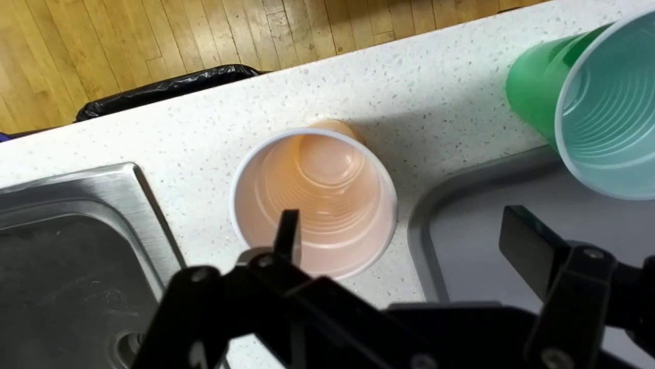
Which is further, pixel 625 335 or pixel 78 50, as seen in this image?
pixel 78 50

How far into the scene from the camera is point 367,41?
1.11m

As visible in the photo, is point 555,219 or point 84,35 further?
point 84,35

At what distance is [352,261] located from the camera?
231mm

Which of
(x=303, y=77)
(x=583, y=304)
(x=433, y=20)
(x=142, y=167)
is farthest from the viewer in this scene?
(x=433, y=20)

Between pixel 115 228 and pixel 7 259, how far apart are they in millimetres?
322

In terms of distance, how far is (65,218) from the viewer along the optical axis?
1.186 feet

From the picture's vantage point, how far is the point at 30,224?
363mm

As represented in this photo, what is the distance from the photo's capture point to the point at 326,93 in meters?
0.30

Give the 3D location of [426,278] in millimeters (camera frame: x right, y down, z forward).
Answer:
(85, 83, 332)

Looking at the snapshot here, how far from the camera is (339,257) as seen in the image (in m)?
0.24

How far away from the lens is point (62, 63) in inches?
47.26

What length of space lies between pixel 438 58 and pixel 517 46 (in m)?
0.06

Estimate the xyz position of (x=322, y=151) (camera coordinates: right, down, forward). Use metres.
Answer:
(-0.006, -0.028, 0.313)

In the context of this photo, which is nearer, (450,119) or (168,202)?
(450,119)

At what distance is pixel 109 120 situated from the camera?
0.32 meters

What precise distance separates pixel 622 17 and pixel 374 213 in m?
0.23

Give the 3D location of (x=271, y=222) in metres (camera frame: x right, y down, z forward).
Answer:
(-0.037, 0.024, 0.238)

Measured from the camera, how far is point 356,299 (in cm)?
9.2

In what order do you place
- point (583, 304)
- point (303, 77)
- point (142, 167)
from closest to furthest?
point (583, 304) < point (303, 77) < point (142, 167)

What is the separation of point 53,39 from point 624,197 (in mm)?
1482

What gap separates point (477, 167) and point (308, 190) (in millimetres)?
138

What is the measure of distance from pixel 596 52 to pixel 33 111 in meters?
1.57
